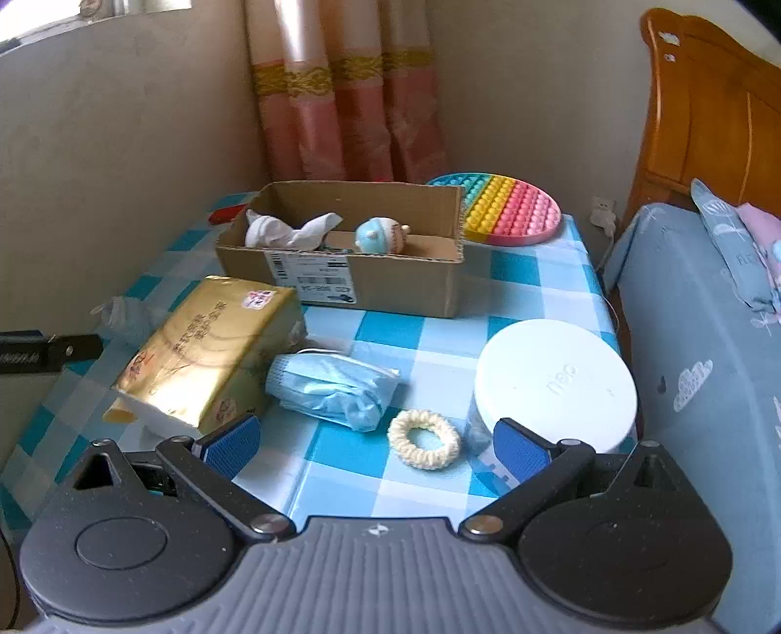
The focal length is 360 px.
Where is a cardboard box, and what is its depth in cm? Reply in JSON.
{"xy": [416, 280], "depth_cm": 28.8}
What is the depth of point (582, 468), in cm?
7.4
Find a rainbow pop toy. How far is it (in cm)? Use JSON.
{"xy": [508, 212], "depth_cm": 42.6}
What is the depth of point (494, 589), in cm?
4.1
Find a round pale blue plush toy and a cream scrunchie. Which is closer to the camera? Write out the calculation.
Round pale blue plush toy: pixel (383, 236), depth ≈ 33.8 cm
Cream scrunchie: pixel (424, 459), depth ≈ 21.3 cm
Comparison: 21.3 < 33.8
Answer: cream scrunchie
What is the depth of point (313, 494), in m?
0.211
